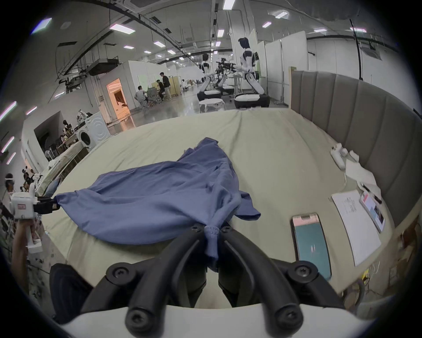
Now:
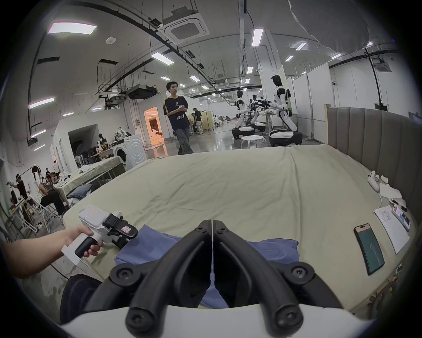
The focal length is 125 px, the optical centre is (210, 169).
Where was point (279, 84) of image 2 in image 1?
[247, 46]
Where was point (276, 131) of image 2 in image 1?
[241, 94]
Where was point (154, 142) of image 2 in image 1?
[120, 115]
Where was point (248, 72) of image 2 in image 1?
[218, 35]
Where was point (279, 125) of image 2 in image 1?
[249, 88]
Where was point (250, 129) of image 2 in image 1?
[216, 92]
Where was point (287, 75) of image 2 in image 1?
[260, 39]
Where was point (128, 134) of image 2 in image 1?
[89, 114]
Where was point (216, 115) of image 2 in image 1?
[184, 79]
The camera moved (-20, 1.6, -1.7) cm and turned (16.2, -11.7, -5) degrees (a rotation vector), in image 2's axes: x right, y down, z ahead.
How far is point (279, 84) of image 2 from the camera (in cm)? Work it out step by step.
Same point in image 1: (247, 46)
Lens distortion: too large to triangulate
Depth ≈ 191.0 cm
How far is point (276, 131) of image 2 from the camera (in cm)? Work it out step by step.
Same point in image 1: (241, 94)
Lens distortion: too large to triangulate
Depth ≈ 242.5 cm
